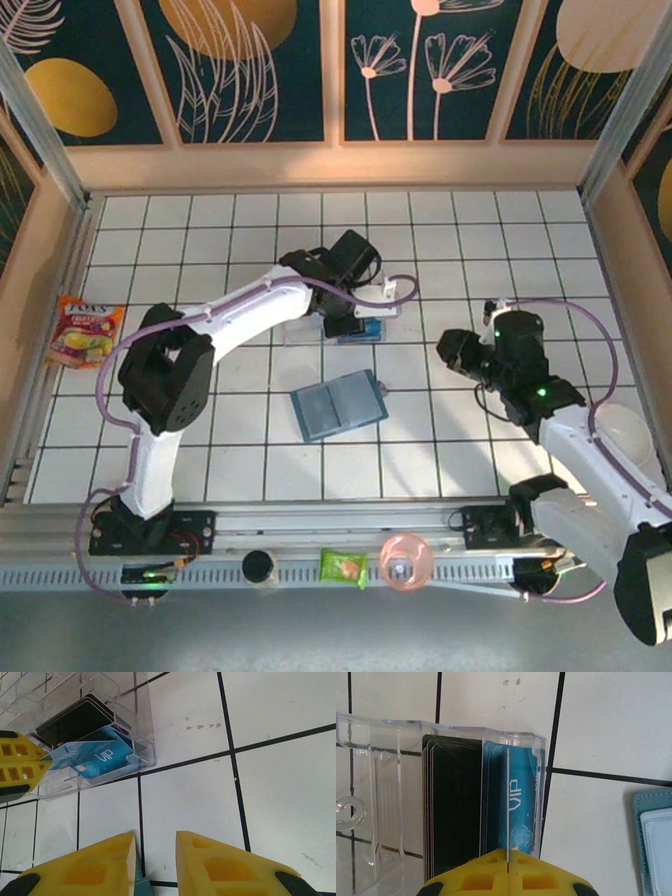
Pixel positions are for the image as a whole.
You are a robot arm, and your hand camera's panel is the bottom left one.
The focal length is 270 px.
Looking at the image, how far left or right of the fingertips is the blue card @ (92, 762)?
0.062 m to the left
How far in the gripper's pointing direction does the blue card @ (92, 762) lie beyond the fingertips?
0.172 m
